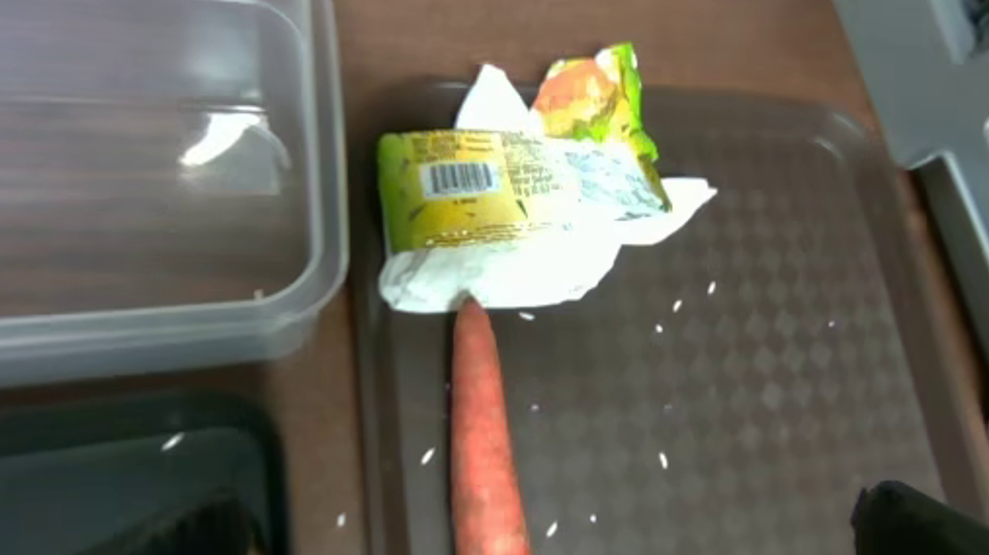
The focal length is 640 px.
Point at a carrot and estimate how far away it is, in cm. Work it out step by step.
Position in the image: (493, 538)
Edges: (452, 477), (512, 469)
Size in the image = sqrt((512 - 452)^2 + (477 - 469)^2) = 61 px
True size ≈ 2.3 cm
Distance from the camera = focal length * true size / size in the image = 640 * 2.3 / 61 = 24.1 cm
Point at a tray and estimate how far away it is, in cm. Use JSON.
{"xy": [714, 415], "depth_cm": 30.1}
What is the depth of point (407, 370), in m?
0.263
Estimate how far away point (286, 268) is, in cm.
26.2
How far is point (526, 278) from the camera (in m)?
0.277
